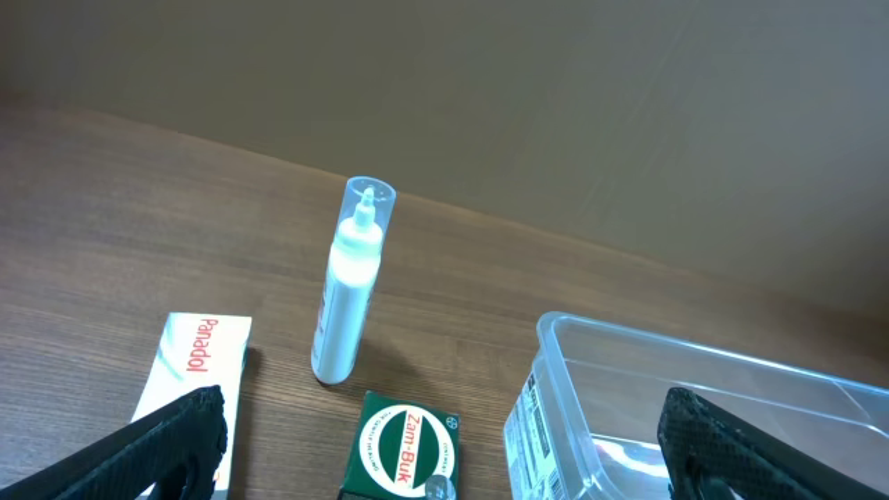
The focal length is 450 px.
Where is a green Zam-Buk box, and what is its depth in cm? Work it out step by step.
Position in the image: (406, 446)
Edge pixels: (353, 445), (457, 472)
Size in the image = √((457 - 353)² + (472 - 445)²) = 107 px
Real size ≈ 5.9 cm
Distance from the camera = focal length × real size / size in the image = 450 × 5.9 / 107 = 24.8 cm
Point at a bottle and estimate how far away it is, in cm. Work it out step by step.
Position in the image: (368, 199)
Edge pixels: (327, 275), (373, 286)
Size in the image = √((373 - 327)² + (286 - 275)²) = 47 px
Real size ≈ 2.8 cm
Distance from the camera = focal length × real size / size in the image = 450 × 2.8 / 47 = 26.8 cm
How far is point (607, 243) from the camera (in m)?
0.673
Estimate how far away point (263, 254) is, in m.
0.408
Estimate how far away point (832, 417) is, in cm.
32.8
